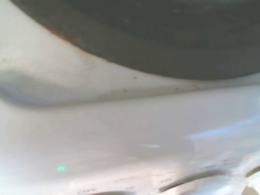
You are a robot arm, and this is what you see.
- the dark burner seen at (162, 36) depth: 122 millimetres.
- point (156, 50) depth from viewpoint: 116 millimetres.
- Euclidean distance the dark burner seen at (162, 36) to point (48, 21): 54 millimetres.
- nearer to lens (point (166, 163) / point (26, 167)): Point (26, 167).
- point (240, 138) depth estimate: 126 millimetres.
